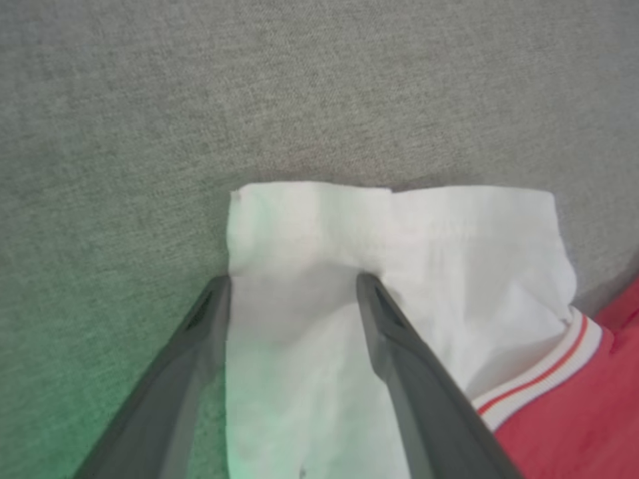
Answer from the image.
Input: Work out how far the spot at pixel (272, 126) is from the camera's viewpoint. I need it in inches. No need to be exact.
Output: 5 in
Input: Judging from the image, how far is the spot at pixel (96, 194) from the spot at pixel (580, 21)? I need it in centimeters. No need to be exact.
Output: 26 cm
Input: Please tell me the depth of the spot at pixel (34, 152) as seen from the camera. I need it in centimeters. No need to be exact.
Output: 9 cm
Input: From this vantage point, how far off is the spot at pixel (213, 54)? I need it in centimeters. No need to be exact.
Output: 11 cm
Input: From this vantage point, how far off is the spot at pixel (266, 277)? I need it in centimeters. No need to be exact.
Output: 11 cm
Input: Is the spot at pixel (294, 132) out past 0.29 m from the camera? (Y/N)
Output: N
